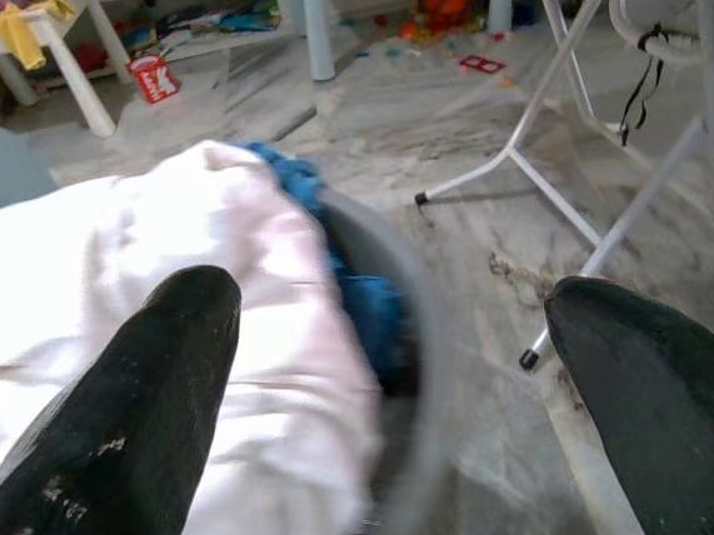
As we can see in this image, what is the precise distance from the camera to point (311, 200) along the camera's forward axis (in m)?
0.34

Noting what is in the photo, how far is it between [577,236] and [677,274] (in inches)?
8.16

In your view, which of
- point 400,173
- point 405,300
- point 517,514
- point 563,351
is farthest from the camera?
point 400,173

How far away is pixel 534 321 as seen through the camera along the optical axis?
0.97 meters

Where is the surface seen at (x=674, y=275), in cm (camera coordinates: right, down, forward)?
(63.2, 1.7, 99.4)

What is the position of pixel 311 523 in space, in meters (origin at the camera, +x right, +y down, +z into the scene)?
(-0.014, 0.082, 0.164)

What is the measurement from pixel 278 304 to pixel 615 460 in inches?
5.42

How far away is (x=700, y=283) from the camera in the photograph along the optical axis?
97.1cm

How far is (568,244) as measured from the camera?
43.29 inches

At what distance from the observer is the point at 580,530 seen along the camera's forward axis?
732 mm

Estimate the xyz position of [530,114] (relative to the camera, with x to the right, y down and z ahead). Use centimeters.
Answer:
(36.8, -32.1, 106.6)

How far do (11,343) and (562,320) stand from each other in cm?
17.3

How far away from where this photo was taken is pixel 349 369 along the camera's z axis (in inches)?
7.75

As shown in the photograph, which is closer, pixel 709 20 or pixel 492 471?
pixel 709 20

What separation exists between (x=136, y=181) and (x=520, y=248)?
0.99 m

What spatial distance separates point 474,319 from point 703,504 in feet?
3.15

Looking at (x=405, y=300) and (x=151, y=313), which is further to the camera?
(x=405, y=300)

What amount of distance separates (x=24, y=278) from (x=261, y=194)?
105 millimetres

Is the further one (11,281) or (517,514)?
(517,514)

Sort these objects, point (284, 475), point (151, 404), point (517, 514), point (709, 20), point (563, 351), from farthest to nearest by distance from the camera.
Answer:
point (517, 514)
point (709, 20)
point (284, 475)
point (563, 351)
point (151, 404)

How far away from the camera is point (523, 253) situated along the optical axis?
110.2 cm

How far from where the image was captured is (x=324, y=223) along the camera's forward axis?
349 millimetres

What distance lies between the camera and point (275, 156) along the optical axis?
0.37 m
